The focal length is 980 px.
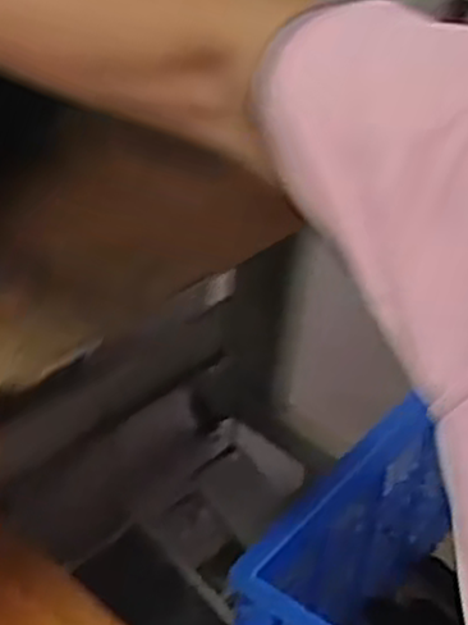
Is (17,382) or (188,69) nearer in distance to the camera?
(188,69)

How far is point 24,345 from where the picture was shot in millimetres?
659

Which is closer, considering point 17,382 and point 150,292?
point 17,382

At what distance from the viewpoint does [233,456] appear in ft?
4.733

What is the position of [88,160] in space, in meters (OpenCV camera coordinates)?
(-0.098, -0.101, 0.669)

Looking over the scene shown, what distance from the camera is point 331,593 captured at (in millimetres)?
1315

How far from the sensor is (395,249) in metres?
0.350

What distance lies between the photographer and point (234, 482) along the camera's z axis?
1.463 meters

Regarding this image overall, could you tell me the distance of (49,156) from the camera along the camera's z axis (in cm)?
66.4

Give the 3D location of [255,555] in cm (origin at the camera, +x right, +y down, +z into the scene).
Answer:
(2.2, 24.7, 98.5)

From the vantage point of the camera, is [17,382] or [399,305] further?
[17,382]

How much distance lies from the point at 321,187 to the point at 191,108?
0.286 ft

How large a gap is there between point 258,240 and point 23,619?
402 millimetres

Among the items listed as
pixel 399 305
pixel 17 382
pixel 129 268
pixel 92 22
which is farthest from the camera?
pixel 129 268

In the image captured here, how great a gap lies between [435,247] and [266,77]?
3.98 inches

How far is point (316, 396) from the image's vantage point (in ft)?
5.105

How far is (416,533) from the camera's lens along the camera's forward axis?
136.8 centimetres

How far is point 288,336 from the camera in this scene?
4.787ft

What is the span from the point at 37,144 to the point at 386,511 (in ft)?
2.705

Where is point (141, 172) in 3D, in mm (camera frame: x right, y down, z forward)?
(-64, -94, 682)

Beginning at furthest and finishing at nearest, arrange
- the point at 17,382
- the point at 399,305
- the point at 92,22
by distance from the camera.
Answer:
the point at 17,382
the point at 92,22
the point at 399,305

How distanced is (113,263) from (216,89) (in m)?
0.314
